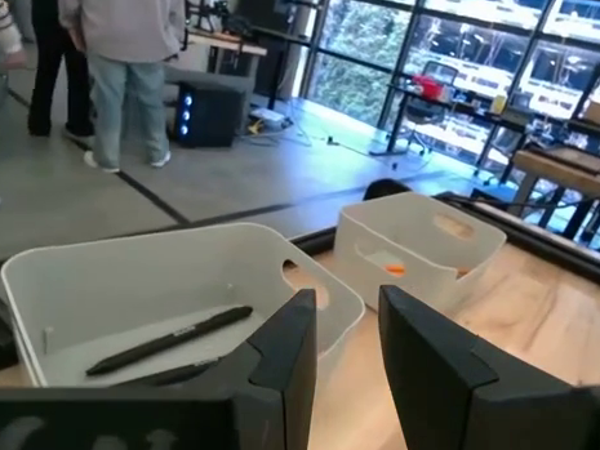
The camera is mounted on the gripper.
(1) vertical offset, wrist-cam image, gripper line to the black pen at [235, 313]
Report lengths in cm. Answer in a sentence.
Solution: Seen from the wrist camera, the black pen at [235, 313] sits off the gripper axis vertically, at 13.3 cm down.
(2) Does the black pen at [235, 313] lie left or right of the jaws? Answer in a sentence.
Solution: Measured against the claw, the black pen at [235, 313] lies left.
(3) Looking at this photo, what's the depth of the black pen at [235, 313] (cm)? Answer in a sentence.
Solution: The black pen at [235, 313] appears at a camera distance of 35.9 cm.
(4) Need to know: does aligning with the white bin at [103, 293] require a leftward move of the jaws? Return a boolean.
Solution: True
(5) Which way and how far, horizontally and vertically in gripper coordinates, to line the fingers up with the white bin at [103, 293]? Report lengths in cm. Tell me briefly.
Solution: Move the gripper 15.5 cm left and 8.5 cm down.
